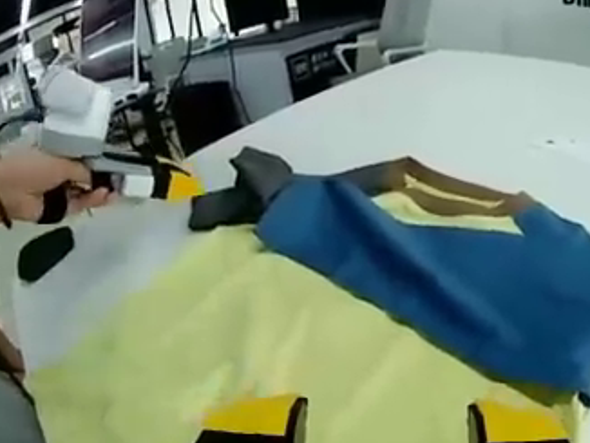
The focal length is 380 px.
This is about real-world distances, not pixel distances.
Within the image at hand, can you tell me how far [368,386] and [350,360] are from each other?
0.86 inches

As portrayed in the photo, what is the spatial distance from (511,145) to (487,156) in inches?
1.85

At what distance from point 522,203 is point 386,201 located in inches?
4.86

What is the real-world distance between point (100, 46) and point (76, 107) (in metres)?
0.47

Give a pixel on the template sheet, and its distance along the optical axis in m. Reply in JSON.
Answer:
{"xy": [248, 339], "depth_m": 0.252}

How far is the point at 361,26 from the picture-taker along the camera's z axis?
227.4 centimetres

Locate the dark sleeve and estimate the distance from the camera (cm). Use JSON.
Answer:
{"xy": [241, 183], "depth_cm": 39.4}

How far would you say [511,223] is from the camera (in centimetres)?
27.7

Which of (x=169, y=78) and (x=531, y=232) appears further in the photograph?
(x=169, y=78)

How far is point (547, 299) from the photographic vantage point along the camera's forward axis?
0.20 meters

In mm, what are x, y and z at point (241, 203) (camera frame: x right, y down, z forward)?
(-53, -18, 376)

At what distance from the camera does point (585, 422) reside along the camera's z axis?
5.35 inches

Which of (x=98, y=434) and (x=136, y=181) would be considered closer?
(x=98, y=434)

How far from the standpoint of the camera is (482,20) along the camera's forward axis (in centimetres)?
211.7

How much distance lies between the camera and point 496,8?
6.593 ft

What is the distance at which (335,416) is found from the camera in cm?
18.9

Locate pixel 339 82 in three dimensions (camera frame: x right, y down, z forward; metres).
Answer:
(0.232, -0.804, 2.097)

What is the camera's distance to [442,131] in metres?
0.48

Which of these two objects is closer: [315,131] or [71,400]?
[71,400]
